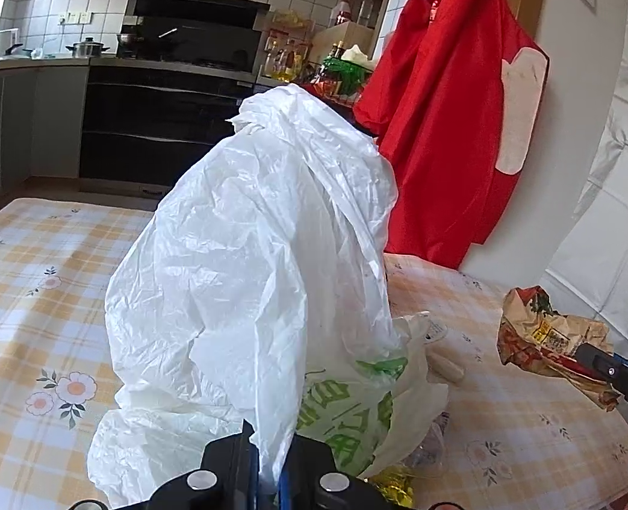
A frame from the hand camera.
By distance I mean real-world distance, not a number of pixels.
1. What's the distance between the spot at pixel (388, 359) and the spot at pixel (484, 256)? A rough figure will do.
Roughly 805 mm.
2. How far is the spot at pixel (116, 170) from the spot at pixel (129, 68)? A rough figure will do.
Roughly 595 mm.
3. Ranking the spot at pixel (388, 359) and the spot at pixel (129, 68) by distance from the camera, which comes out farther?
The spot at pixel (129, 68).
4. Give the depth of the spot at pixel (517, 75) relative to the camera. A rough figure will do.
Roughly 610 mm.
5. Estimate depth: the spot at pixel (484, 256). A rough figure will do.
Roughly 834 mm.
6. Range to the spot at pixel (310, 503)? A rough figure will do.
Roughly 67 mm.
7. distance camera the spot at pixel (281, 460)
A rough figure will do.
Roughly 81 mm.
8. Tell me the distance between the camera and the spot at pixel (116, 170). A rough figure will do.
Roughly 1847 mm.
